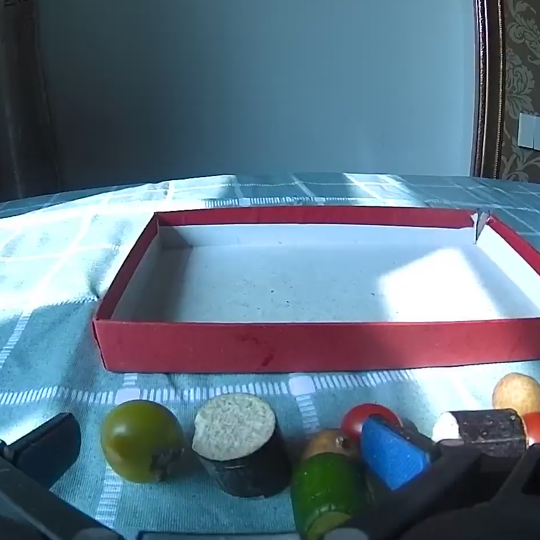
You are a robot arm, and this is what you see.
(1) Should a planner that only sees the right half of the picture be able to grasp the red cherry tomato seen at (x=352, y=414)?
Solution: yes
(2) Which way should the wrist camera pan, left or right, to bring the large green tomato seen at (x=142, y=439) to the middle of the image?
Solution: left
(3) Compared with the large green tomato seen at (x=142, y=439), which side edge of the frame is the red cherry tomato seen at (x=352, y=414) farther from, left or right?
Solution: left
